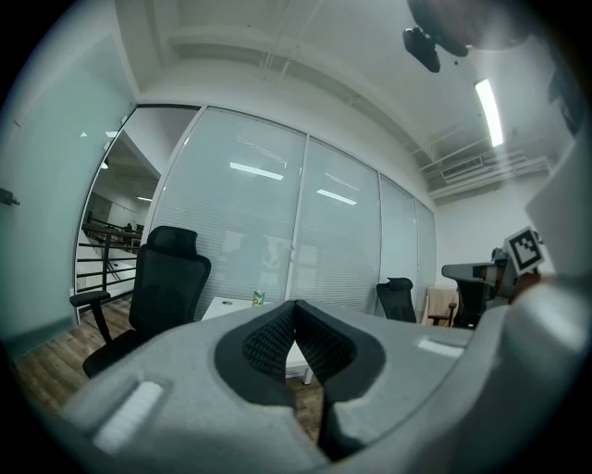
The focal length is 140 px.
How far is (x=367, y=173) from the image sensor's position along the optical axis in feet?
5.226

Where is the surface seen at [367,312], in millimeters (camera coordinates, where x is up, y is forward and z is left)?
(-855, 1329, -787)

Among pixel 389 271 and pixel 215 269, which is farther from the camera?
pixel 389 271

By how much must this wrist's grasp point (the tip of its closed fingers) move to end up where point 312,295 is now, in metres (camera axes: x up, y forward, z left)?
(-0.455, 0.999, -0.124)

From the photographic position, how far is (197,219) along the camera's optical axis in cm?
86.6

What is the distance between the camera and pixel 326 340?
0.071 m

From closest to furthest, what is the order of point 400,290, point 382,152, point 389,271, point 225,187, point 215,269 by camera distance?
point 215,269 < point 225,187 < point 400,290 < point 389,271 < point 382,152

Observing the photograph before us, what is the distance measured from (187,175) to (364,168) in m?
1.909

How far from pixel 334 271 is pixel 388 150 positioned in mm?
2371

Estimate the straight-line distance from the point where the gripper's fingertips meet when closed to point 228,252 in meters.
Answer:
0.953

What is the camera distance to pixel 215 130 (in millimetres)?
961

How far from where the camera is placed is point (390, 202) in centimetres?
171.6

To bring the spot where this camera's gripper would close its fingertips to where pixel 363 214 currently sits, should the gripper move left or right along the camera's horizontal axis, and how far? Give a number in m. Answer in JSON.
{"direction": "right", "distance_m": 0.744}

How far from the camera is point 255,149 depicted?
1.081m

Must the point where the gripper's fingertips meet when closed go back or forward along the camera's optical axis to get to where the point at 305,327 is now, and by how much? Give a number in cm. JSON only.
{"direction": "back", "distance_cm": 1.9}

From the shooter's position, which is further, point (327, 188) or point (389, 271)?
point (389, 271)

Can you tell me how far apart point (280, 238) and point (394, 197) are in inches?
71.49

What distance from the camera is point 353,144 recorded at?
5.230 feet

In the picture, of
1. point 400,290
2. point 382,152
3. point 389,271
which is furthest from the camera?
point 382,152

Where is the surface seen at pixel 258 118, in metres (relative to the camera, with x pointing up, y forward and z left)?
(1.159, 1.128, 0.377)

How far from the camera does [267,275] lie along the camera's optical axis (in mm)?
1007

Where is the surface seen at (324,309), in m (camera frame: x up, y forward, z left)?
(-0.052, 0.090, -0.020)

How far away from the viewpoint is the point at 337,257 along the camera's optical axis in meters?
1.245

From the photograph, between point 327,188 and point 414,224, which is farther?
point 414,224

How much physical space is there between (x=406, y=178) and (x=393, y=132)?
1027 mm

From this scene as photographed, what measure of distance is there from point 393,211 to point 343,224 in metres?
1.005

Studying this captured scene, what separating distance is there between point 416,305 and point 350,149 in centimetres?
269.5
